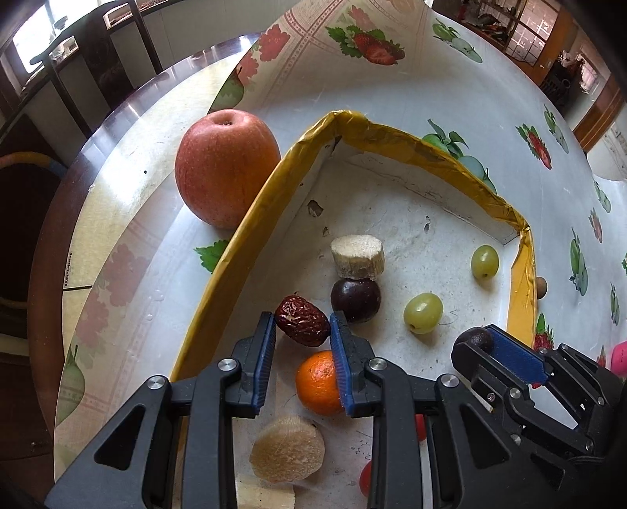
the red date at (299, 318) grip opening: 21 millimeters
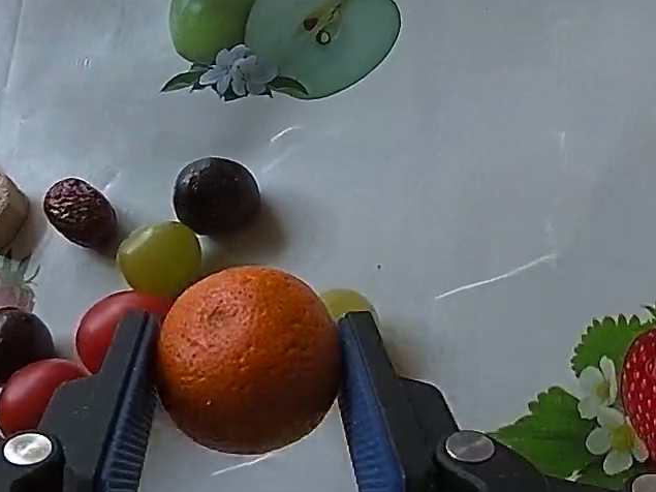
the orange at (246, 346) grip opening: 33 millimeters
